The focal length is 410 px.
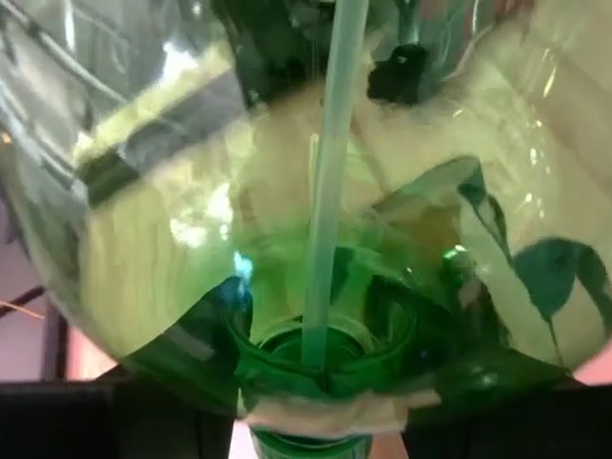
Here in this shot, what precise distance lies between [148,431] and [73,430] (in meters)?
0.013

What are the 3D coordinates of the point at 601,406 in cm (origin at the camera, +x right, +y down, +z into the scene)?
(2.8, 1.7, 4.2)

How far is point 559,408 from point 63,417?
5.0 cm

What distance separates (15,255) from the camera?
2.164 meters

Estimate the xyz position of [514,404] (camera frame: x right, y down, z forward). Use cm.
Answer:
(2.7, 2.3, 5.5)

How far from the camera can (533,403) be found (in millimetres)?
51

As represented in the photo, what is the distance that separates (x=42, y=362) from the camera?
43.5cm

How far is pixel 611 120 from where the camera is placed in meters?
0.154

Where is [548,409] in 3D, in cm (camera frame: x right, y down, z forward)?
(2.7, 2.0, 4.8)

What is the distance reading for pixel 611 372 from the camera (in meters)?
0.254

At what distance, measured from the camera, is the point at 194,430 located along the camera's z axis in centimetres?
6.2

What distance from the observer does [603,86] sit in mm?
154

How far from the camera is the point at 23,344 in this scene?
1.824 meters

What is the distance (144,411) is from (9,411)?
16 mm

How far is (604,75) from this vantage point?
154 millimetres
